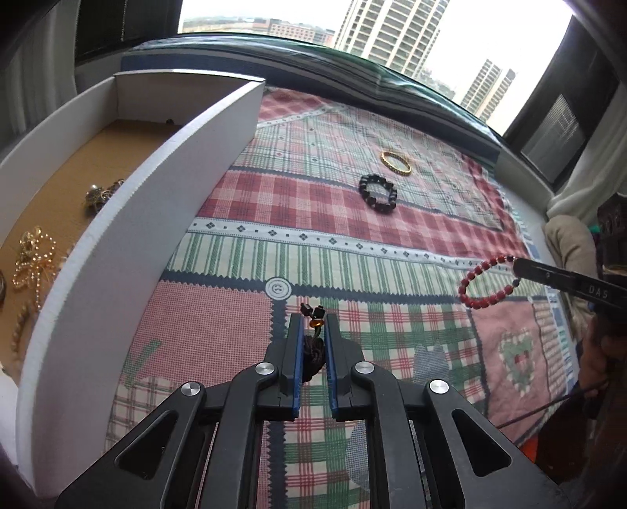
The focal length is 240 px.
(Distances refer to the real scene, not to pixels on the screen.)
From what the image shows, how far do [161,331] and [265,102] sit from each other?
1.550ft

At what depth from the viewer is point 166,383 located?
14.5 cm

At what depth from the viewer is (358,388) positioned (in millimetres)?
71

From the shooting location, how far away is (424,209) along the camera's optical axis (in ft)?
1.193

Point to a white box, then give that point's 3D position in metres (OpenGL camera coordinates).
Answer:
(156,183), at (-0.109, 0.053, -0.139)

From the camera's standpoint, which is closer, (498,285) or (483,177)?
(498,285)

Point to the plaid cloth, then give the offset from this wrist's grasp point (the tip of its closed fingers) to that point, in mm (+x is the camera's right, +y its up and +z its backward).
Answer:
(352,255), offset (46, 40, -135)

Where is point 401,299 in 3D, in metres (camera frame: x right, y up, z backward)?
(0.099, -0.044, -0.250)

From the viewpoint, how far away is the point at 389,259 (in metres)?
0.278

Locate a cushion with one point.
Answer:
(568, 243)

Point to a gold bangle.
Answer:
[396,162]

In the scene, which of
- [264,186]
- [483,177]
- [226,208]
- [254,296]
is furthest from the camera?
[483,177]

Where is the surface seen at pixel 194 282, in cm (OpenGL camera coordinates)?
(-10.4, -2.1, -19.8)

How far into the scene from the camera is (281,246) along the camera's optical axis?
245 millimetres

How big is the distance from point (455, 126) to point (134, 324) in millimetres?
832

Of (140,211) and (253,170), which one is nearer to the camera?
(140,211)

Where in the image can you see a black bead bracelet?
[378,193]

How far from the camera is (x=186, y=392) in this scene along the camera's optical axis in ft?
0.203

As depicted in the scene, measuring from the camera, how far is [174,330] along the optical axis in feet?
0.558

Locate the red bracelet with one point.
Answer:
(486, 282)

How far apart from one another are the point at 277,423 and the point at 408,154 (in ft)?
1.702

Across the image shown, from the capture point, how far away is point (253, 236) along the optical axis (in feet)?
0.793

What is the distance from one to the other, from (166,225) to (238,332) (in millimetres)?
109
